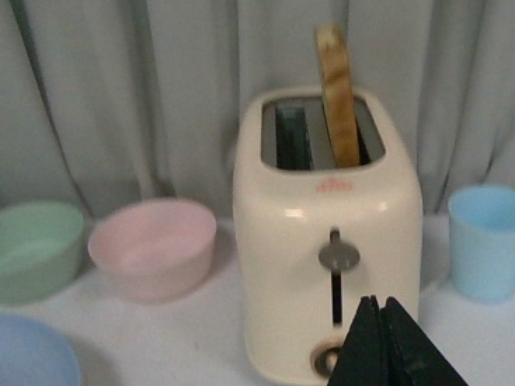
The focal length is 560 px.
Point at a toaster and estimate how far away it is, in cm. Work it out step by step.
Pixel: (327, 235)
Edges: (236, 237), (420, 237)
Size in the image = 420 - 236 = 184 px
Real size ≈ 12.0 cm
Depth = focal length × real size / size in the image = 560 × 12.0 / 184 = 36.5 cm
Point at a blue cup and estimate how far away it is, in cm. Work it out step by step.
Pixel: (493, 216)
Edges: (493, 185), (493, 302)
Size in the image = 302 - 185 = 117 px
Real size ≈ 10.3 cm
Depth = focal length × real size / size in the image = 560 × 10.3 / 117 = 49.3 cm
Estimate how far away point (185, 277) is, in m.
0.494
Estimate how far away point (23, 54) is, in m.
0.508
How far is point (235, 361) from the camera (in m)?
0.440
